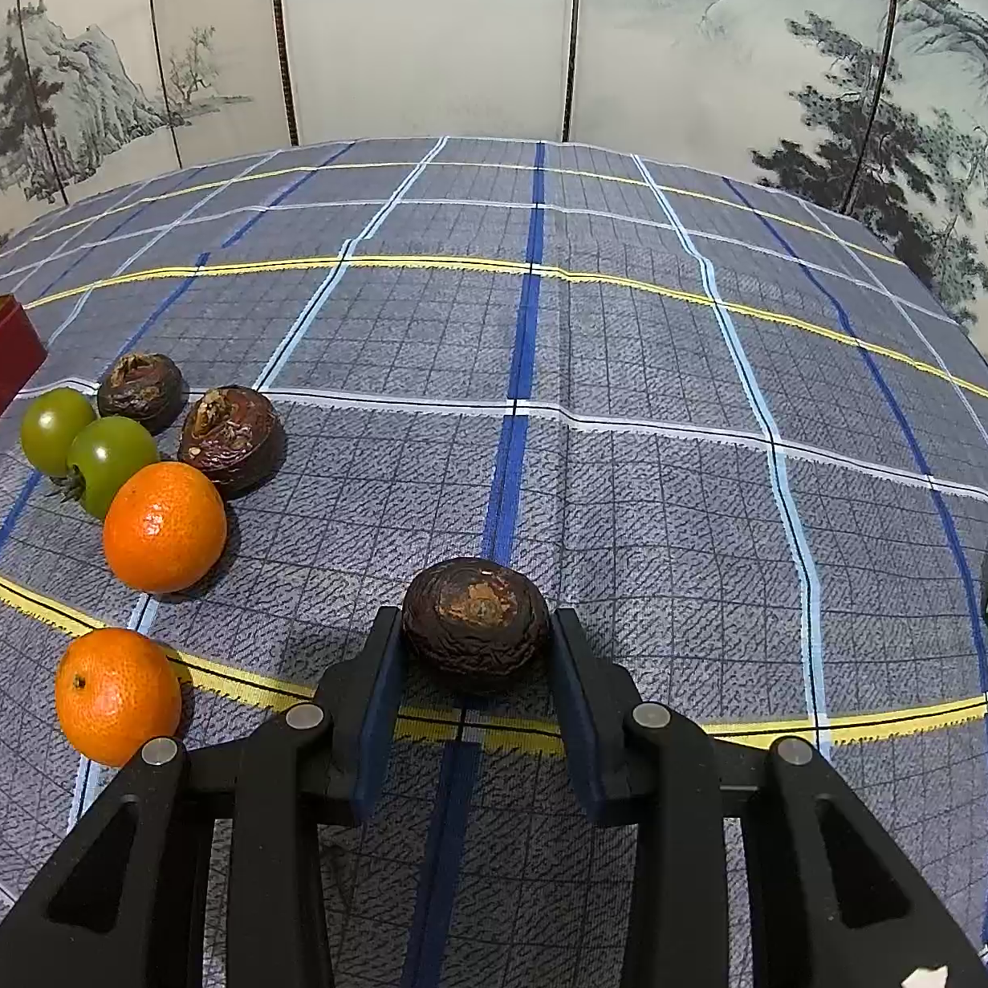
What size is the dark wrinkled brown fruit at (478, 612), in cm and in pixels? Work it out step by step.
Physical size ~ 3.0 cm
Opposite edges: (431, 666), (515, 571)
Size in pixels = sqrt((515 - 431)**2 + (666 - 571)**2) = 127 px
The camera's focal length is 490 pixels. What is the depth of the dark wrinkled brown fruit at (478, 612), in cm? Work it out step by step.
Depth = focal length * physical size / size in pixels = 490 * 3.0 / 127 = 11.6 cm
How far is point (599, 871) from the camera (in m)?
0.088
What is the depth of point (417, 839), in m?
0.095
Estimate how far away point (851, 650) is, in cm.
11.8
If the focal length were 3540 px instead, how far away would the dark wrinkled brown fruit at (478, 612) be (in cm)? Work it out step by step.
Depth = focal length * physical size / size in pixels = 3540 * 3.0 / 127 = 83.6 cm
